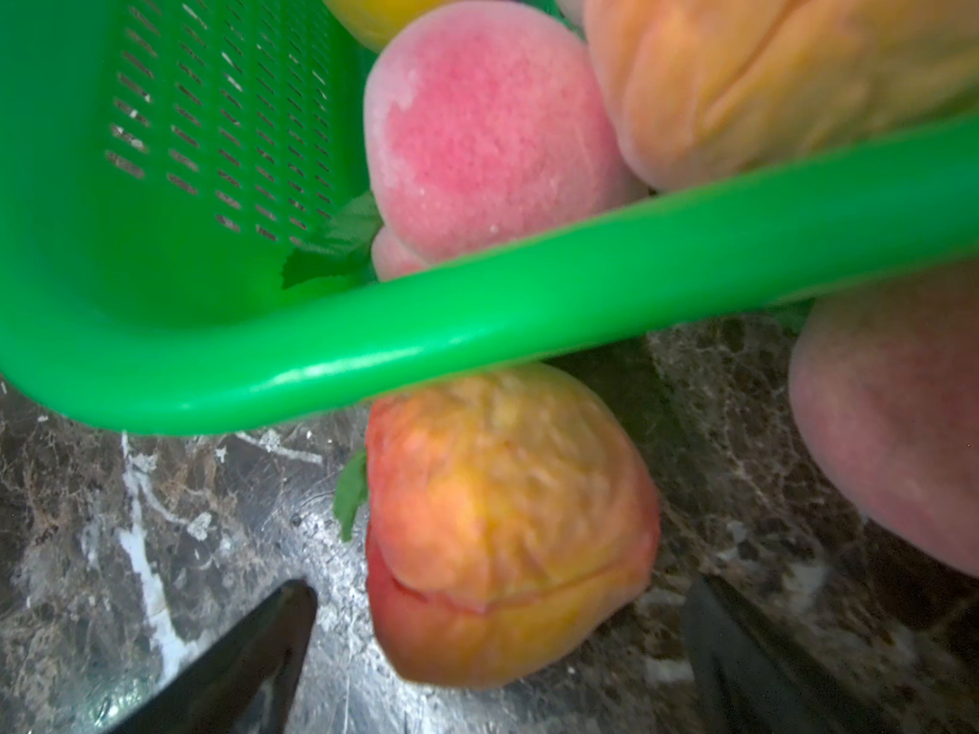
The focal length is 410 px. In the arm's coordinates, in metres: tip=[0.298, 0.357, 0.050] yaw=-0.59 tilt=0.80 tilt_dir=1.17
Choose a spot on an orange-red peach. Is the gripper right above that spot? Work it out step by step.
Orange-red peach: pixel (508, 527)
Where the gripper would land: (504, 598)
Error right in the image ≈ 0.005 m
Error up in the image ≈ 0.016 m
Image right, in the arm's axes = (cos(yaw), sin(yaw)) = (cos(-0.59), sin(-0.59)) = (0.831, -0.556)
Image up, in the arm's axes = (-sin(yaw), cos(yaw)) = (0.556, 0.831)
Move = error right × image right + error up × image up = 0.005 × (0.831, -0.556) + 0.016 × (0.556, 0.831) = (0.013, 0.011) m
Target = tip + move = (0.298, 0.357) + (0.013, 0.011) = (0.311, 0.368) m
Distance to move = √(0.013² + 0.011²) = 0.017 m
Lined up (within 0.02 m)? 0.017 < 0.02, so yes
